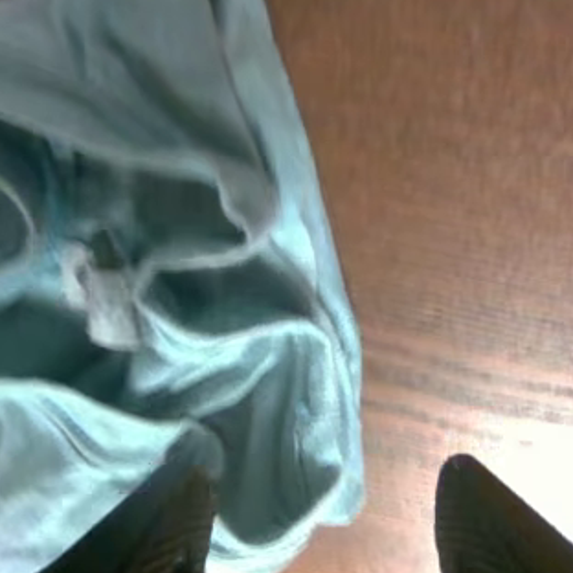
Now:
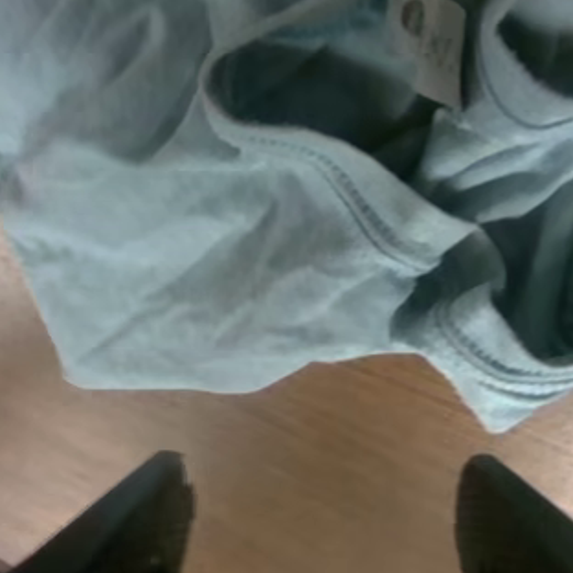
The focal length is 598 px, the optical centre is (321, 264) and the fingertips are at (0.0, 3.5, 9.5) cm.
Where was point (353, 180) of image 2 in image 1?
[62, 408]
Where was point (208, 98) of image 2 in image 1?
out of view
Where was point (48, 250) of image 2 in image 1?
out of view
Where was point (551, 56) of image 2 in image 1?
[219, 283]
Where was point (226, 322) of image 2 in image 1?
out of view
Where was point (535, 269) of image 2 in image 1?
[251, 447]
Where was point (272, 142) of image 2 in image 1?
out of view
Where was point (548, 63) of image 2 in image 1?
[218, 289]
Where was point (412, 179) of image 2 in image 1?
[118, 397]
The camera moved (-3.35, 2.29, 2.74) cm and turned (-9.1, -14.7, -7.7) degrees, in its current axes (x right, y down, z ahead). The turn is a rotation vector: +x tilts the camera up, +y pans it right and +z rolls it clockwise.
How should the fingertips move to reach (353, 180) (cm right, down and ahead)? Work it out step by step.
In image 1: (62, 408)
Lens distortion: small
With the camera's turn undone = (62, 408) rotated by (9.1, 14.7, 7.7) degrees = (223, 281)
Disparity in x = 223 − 353 = -130 px
Pixels from centre = 223 − 321 = -98 px
Depth = (focal length × move right − pixels from centre × move ahead) / disparity = (598 × (-3.35) − (-98) × 2.74) / (-130) = (-2003.3 − (-268.52)) / (-130) = -1734.78 / (-130) = 13.3 cm
Right of the camera = (x − centre x) × depth / focal length = (353 − 321) × 13.3 / 598 = 0.7 cm
Down from the camera = (y − centre y) × depth / focal length = (180 − 264) × 13.3 / 598 = -1.9 cm
From the fingertips = (right, down, depth) − fingertips = (0.7, -1.9, 13.3) − (0.0, 3.5, 9.5) = (0.7, -5.4, 3.8) cm
Between the fingers? no
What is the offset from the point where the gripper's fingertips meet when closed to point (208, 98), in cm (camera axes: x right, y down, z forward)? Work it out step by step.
In image 1: out of view, so can't triangulate
Depth ≈ 12.3 cm
Right of the camera = (x − centre x) × depth / focal length = (208 − 321) × 12.3 / 598 = -2.3 cm
Down from the camera = (y − centre y) × depth / focal length = (98 − 264) × 12.3 / 598 = -3.4 cm
From the fingertips = (right, down, depth) − fingertips = (-2.3, -3.4, 12.3) − (0.0, 3.5, 9.5) = (-2.3, -6.9, 2.8) cm
Between the fingers? no
